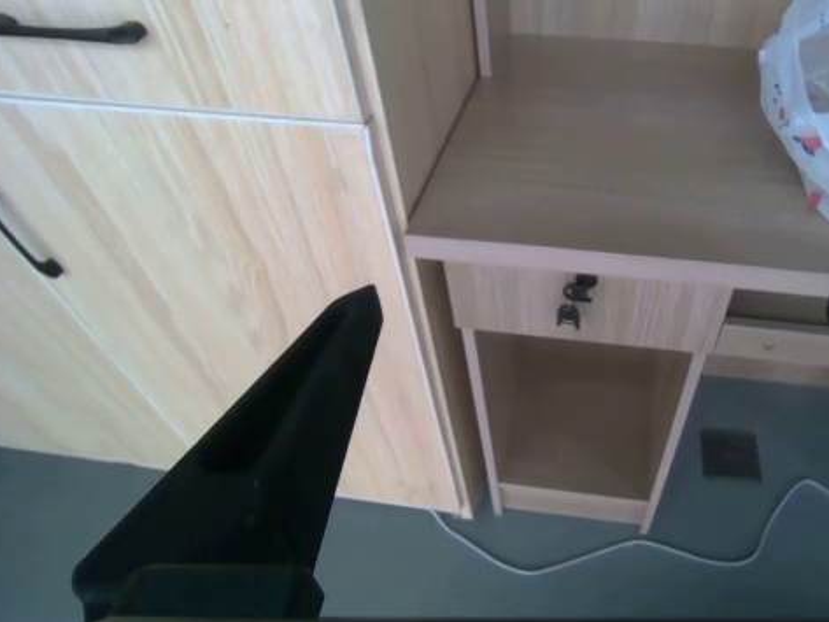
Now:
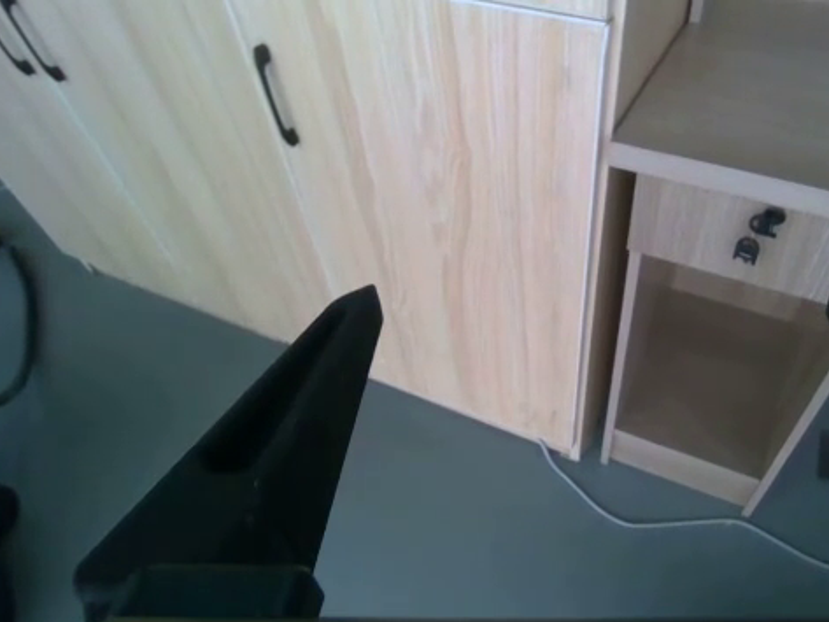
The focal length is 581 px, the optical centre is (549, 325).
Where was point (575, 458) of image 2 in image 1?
[468, 516]
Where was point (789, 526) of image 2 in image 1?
[685, 533]
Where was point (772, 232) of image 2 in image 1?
[587, 297]
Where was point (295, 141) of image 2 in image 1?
[57, 271]
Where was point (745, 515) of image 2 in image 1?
[643, 533]
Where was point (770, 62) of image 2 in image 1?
[564, 112]
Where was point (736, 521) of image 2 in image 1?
[636, 541]
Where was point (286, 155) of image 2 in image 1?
[52, 286]
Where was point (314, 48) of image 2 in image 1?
[45, 175]
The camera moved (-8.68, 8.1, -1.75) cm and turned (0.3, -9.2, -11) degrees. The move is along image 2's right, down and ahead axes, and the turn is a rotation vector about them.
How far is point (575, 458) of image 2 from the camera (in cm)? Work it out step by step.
Same point in image 1: (468, 516)
Lens distortion: small
Without the rotation = (468, 516) rotated by (-0.3, 9.2, 11) degrees = (526, 507)
Disparity in x = 526 − 575 = -49 px
Pixels from centre = 526 − 549 = -23 px
Depth = (focal length × move right − pixels from centre × move ahead) / disparity = (581 × (-8.68) − (-23) × (-1.75)) / (-49) = (-5043.08 − 40.25) / (-49) = -5083.33 / (-49) = 103.7 cm
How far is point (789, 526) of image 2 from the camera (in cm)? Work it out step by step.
Same point in image 1: (685, 533)
Lens distortion: small
Without the rotation = (685, 533) rotated by (-0.3, 9.2, 11) degrees = (742, 579)
Disparity in y = 579 − 526 = 53 px
Pixels from centre = 579 − 325 = 254 px
Depth = (focal length × move down − pixels from centre × move ahead) / disparity = (581 × 8.1 − 254 × (-1.75)) / 53 = (4706.1 − (-444.5)) / 53 = 5150.6 / 53 = 97.2 cm
